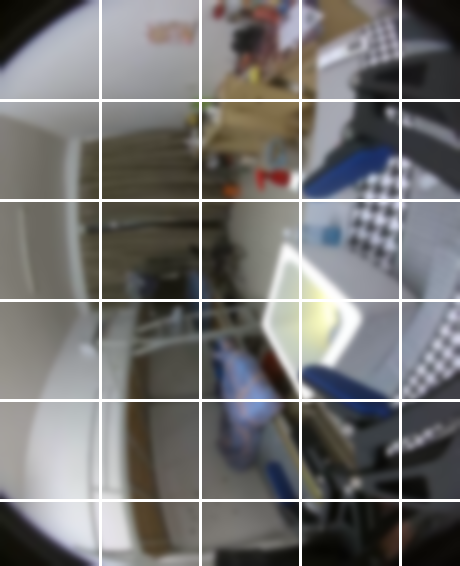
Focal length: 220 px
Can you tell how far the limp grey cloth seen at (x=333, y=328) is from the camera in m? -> 0.33 metres
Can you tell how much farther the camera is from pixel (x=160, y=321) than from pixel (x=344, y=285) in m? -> 1.83 metres
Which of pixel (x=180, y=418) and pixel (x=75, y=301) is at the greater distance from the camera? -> Pixel (x=75, y=301)
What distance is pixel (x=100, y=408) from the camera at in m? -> 1.91 metres
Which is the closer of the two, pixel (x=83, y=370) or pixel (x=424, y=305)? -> Pixel (x=424, y=305)
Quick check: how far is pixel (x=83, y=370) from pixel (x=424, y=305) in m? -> 3.57 metres
